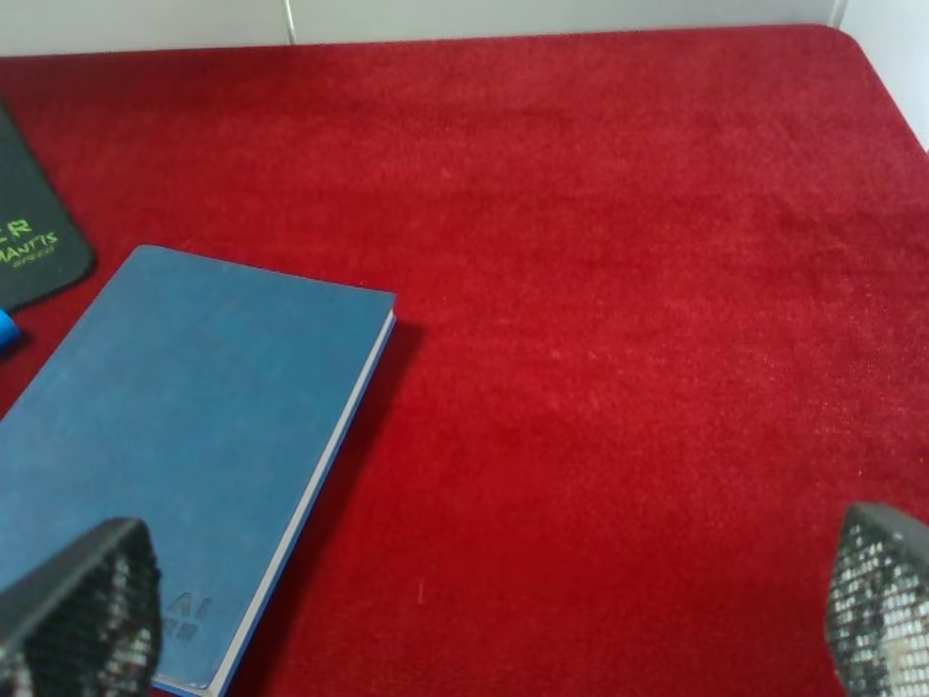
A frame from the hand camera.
the notebook @ (192, 407) distance from lens	42.3 cm
the notebook @ (192, 407) lateral displacement	12.5 cm to the left
